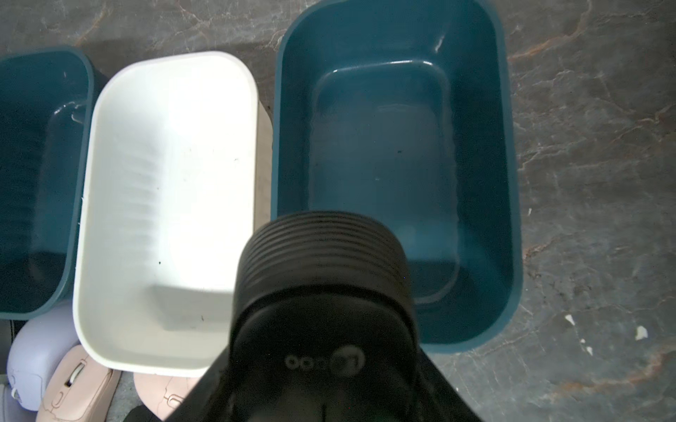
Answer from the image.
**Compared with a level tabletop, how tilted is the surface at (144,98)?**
About 83°

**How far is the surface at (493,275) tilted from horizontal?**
About 85°

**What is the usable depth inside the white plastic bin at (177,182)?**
About 61 mm

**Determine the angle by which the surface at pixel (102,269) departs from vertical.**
About 4°

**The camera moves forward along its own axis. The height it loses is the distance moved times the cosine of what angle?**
About 9°

